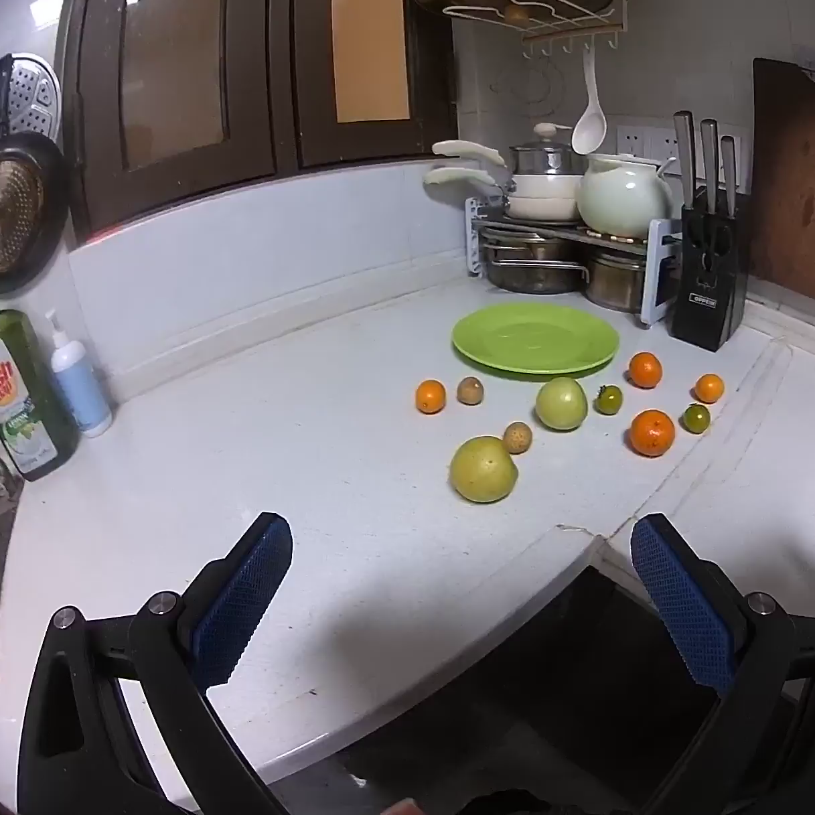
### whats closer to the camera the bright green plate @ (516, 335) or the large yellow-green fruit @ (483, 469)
the large yellow-green fruit

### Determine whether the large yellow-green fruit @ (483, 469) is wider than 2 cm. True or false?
true

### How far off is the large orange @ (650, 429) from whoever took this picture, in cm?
about 33.0 cm

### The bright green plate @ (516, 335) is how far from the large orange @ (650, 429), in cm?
about 27.7 cm

